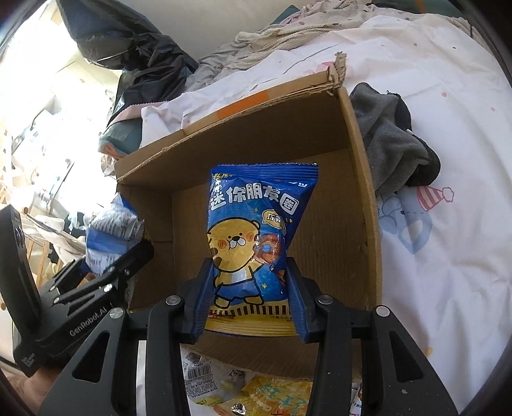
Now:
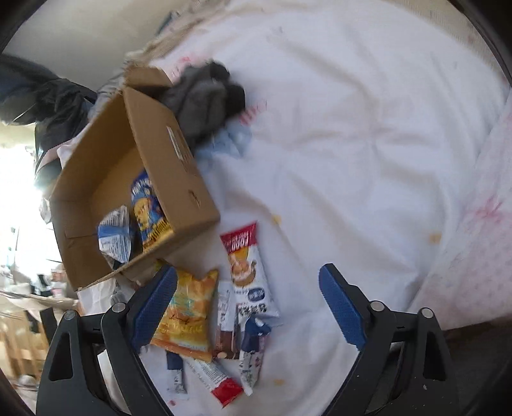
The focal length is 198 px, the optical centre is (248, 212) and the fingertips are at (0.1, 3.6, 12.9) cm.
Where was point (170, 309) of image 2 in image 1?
[278, 408]
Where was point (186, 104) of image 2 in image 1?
[374, 145]
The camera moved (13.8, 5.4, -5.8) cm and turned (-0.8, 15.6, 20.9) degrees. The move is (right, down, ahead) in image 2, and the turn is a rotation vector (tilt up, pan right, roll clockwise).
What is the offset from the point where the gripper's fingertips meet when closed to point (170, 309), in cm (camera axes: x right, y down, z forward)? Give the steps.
In image 1: (278, 408)
Lens distortion: too large to triangulate
Depth by eye ≈ 17.8 cm
Right of the camera ≈ -8.1 cm
Down from the camera ≈ 10.1 cm
Offset = (right, down, depth) − fingertips = (-8.1, 10.1, 17.8) − (0.1, 3.6, 12.9) = (-8.2, 6.5, 4.9) cm
Between the fingers? no
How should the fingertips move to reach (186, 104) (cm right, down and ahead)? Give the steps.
In image 1: (374, 145)
Lens distortion: too large to triangulate
Depth by eye ≈ 24.9 cm
Right of the camera ≈ -9.0 cm
Down from the camera ≈ -16.0 cm
Offset = (right, down, depth) − fingertips = (-9.0, -16.0, 24.9) − (0.1, 3.6, 12.9) = (-9.1, -19.6, 12.0) cm
Between the fingers? no
